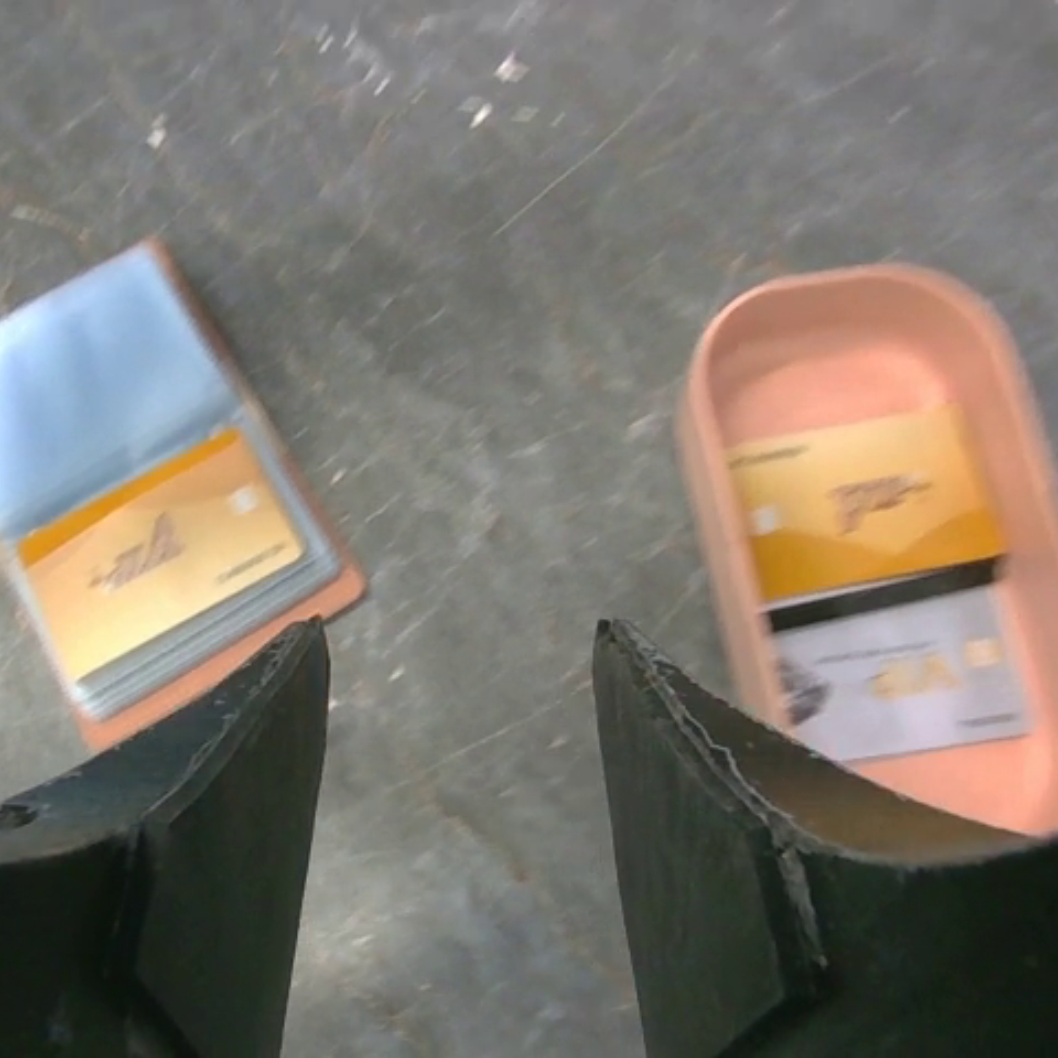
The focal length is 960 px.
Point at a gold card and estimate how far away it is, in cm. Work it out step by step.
Position in the image: (184, 534)
Opposite edges: (40, 614), (271, 489)
Apparent size = √((271 - 40)² + (614 - 489)²) = 263 px
Real size ≈ 8.5 cm
Distance from the camera = focal length × real size / apparent size = 960 × 8.5 / 263 = 31.0 cm
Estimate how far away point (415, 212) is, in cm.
36.5
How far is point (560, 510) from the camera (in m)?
0.333
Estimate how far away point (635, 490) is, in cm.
33.4
